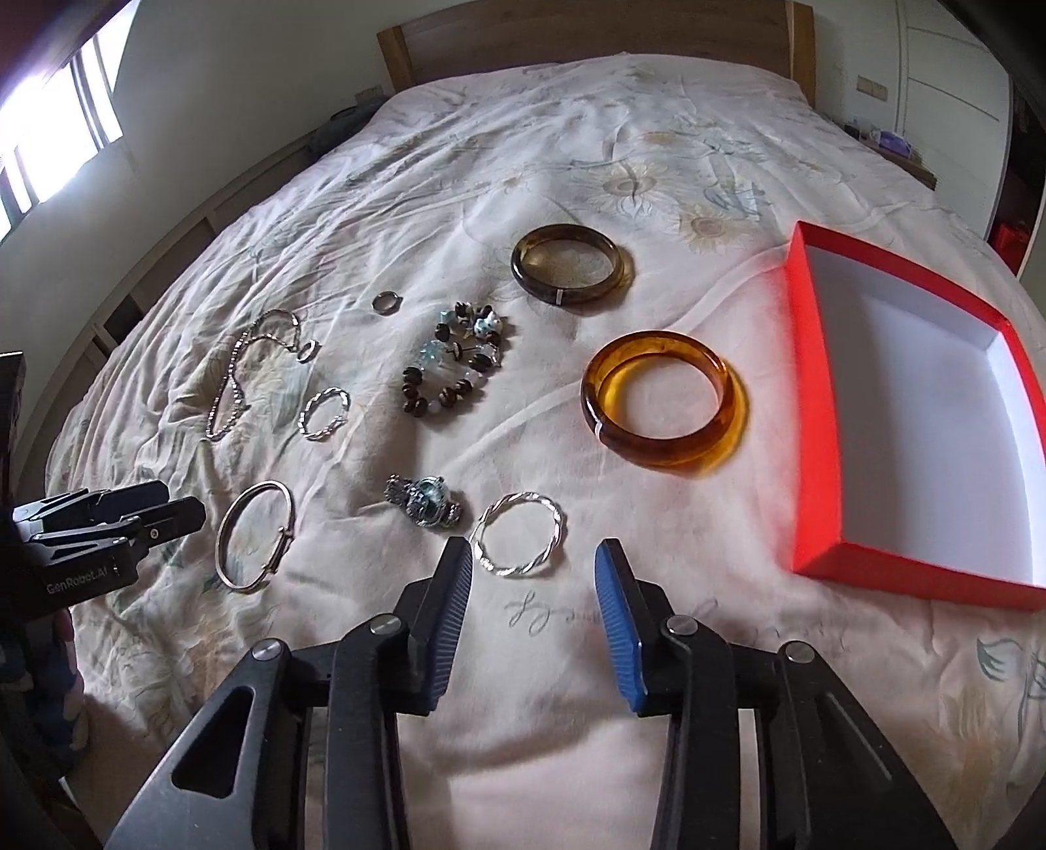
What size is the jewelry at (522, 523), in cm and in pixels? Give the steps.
True span ≈ 3.9 cm
Edges: (495, 574), (539, 493)
Span in pixels = √((539 − 495)² + (574 − 493)²) = 92 px
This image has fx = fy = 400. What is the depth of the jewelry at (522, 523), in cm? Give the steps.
Depth = focal length × true span ÷ span in pixels = 400 × 3.9 ÷ 92 = 17.0 cm
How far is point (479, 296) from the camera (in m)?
0.249
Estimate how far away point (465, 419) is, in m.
0.208
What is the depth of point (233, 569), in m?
0.178
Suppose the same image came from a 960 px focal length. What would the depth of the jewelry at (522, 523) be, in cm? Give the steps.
Depth = focal length × true span ÷ span in pixels = 960 × 3.9 ÷ 92 = 40.7 cm
